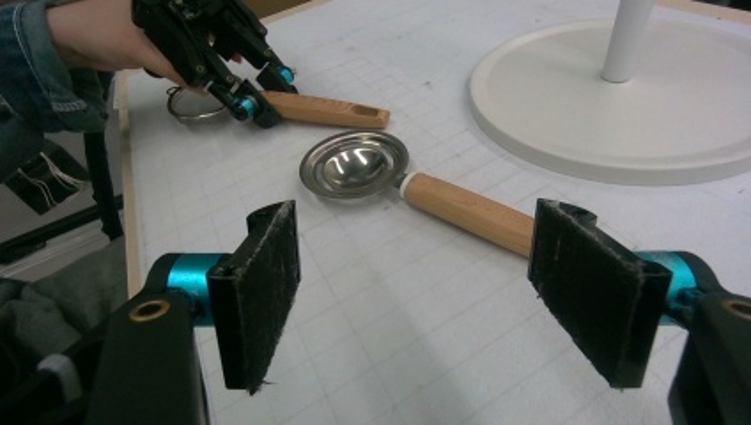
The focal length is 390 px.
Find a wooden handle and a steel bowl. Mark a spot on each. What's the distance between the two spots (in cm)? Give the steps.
Wooden handle: pixel (470, 213), depth ≈ 20.4 cm
Steel bowl: pixel (355, 163), depth ≈ 26.2 cm
Difference in the image plane ≈ 7.2 cm
Depth difference = 26.2 - 20.4 = 5.8 cm
Total distance = √(difference in the image plane² + depth difference²) = √(7.2² + 5.8²) = 9.2 cm
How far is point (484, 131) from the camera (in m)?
0.278
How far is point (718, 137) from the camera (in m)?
0.220
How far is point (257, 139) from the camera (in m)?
0.325
